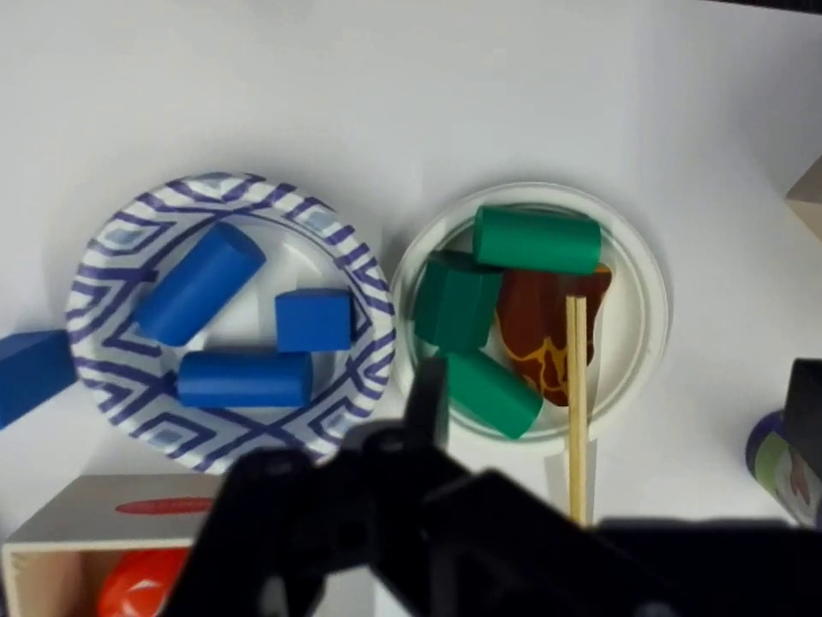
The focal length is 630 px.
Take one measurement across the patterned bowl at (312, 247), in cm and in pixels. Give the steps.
Actual span ~ 14.4 cm
Edges: (71, 344), (390, 297)
Apparent span = sqrt((390 - 71)**2 + (344 - 297)**2) = 322 px
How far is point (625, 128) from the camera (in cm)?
33.7
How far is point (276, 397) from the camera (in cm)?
31.2
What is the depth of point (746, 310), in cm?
37.0
